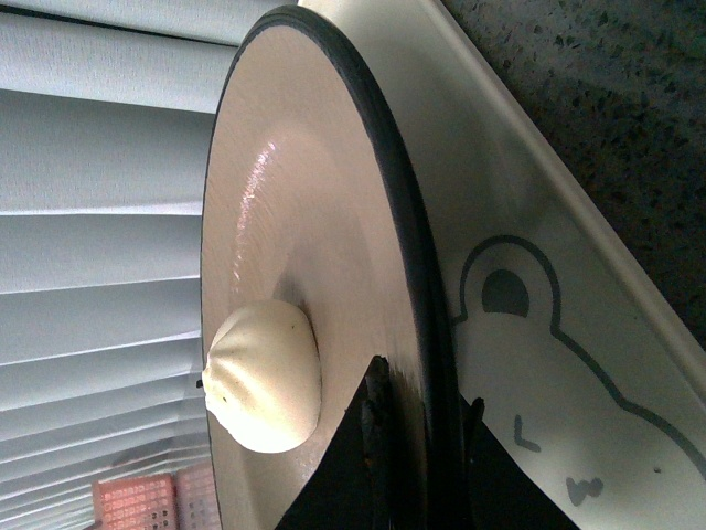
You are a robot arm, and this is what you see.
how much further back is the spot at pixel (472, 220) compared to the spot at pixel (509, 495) 2.5 inches.
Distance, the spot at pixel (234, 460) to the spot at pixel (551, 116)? 8.5 inches.
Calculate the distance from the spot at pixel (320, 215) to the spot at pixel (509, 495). 4.1 inches.
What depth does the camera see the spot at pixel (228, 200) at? 8.6 inches.
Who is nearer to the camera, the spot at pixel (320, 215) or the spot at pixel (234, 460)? The spot at pixel (320, 215).
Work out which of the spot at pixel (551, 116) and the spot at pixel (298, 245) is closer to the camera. The spot at pixel (551, 116).
